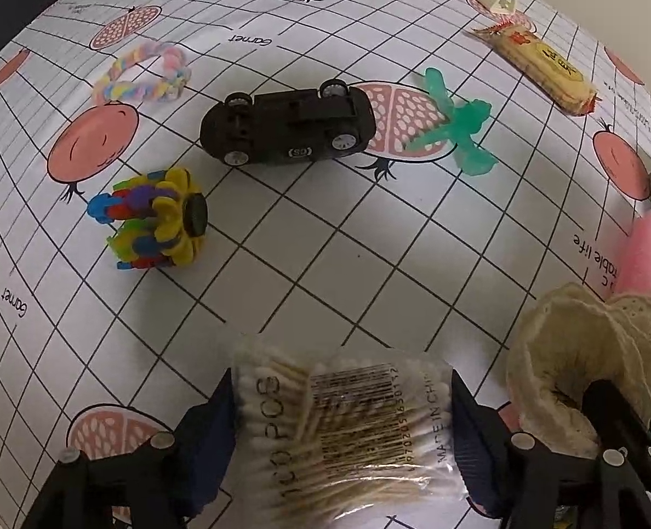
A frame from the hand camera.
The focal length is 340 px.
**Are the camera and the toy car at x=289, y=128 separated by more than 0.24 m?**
No.

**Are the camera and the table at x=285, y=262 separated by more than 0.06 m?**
Yes.

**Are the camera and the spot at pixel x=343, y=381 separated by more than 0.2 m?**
No.

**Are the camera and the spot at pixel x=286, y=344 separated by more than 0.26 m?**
No.

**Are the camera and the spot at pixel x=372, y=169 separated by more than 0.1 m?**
Yes.

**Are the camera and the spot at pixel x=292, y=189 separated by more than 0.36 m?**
No.

